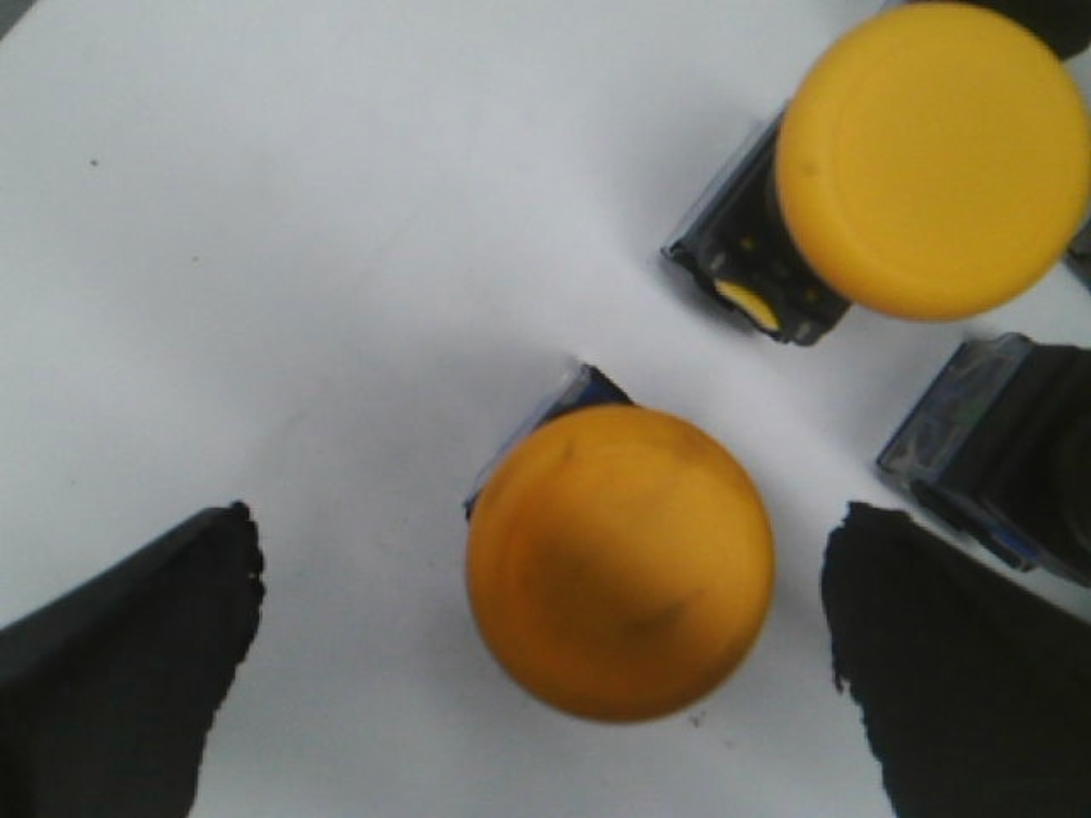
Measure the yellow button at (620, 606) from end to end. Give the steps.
True size ≈ 3.8 cm
Endpoints: (620, 406), (620, 720)
Size in the image = 720 - 406 = 314 px
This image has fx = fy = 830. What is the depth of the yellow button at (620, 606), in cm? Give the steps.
Distance = focal length · true size / size in the image = 830 · 3.8 / 314 = 10.0 cm
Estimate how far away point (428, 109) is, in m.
0.172
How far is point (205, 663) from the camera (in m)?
0.091
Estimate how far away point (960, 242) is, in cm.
10.1
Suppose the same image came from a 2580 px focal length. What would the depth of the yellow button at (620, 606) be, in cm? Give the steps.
Distance = focal length · true size / size in the image = 2580 · 3.8 / 314 = 31.2 cm
